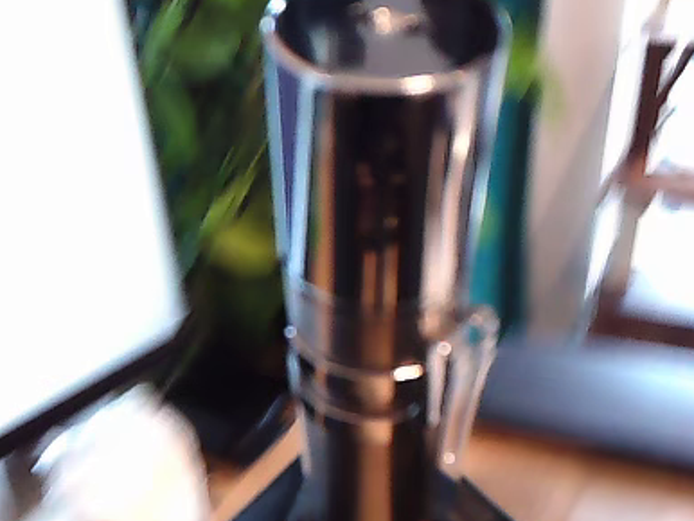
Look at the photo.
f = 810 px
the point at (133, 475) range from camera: 54.5 centimeters
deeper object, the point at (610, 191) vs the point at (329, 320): the point at (610, 191)
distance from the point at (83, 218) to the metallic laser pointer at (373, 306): 43.1 centimeters
